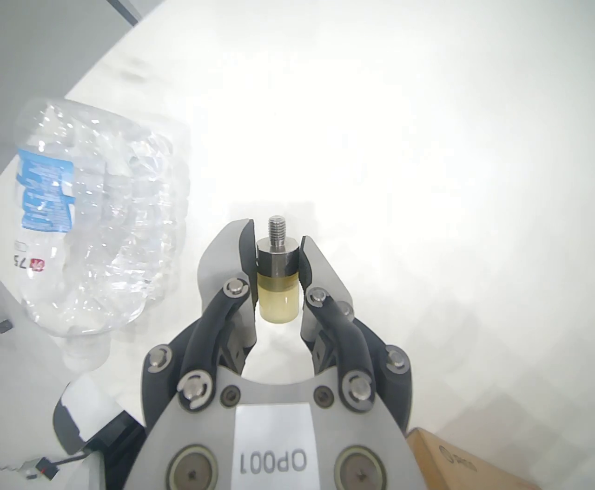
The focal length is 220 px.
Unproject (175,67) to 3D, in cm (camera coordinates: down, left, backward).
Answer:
(-11.8, 7.3, -14.5)

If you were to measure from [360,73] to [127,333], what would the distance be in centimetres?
27.9

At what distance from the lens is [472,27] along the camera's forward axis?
136 millimetres

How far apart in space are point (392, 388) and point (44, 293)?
191mm

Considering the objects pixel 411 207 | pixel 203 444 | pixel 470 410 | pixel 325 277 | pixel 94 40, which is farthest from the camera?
pixel 94 40

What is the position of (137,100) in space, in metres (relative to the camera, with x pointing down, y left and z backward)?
(-0.099, 0.102, -0.150)

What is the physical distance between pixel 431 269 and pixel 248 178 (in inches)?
6.42

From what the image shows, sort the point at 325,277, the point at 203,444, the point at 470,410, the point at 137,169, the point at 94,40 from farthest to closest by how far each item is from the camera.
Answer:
the point at 94,40 > the point at 470,410 > the point at 137,169 > the point at 325,277 > the point at 203,444

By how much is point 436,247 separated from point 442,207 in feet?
0.104

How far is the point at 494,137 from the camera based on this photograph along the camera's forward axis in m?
0.154

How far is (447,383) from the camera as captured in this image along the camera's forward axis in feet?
0.671

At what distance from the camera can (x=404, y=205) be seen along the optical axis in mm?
167

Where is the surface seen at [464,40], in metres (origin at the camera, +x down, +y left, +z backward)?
(-0.140, -0.126, -0.138)

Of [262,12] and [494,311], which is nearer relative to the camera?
[262,12]

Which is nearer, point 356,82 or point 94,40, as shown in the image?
point 356,82

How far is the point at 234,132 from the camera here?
0.509 ft

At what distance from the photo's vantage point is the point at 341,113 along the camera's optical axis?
0.152 meters

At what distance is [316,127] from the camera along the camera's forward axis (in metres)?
0.154

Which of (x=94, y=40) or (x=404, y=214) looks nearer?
(x=404, y=214)

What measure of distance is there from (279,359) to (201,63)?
240mm

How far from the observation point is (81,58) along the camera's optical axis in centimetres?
41.1

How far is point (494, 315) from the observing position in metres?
0.187

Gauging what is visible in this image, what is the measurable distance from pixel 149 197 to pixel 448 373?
294 millimetres
